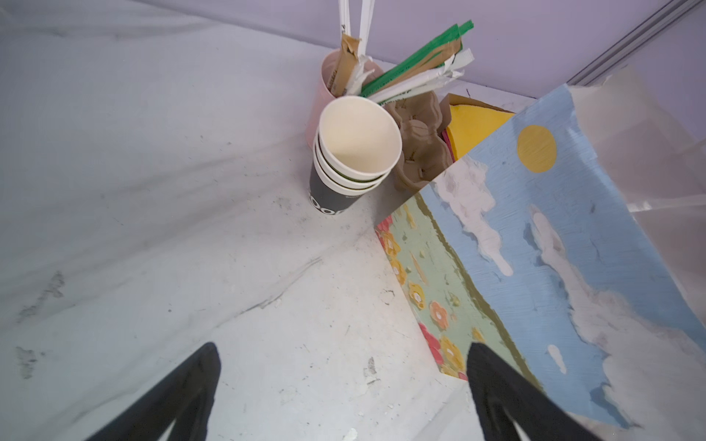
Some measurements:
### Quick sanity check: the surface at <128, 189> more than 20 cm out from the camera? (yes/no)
yes

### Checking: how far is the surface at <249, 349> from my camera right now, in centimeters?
28.2 cm

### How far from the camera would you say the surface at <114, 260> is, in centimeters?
27.1 cm

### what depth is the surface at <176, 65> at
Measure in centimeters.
37.1 cm

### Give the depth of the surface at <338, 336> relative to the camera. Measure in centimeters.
31.6 cm

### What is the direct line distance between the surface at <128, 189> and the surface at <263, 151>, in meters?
0.168 m

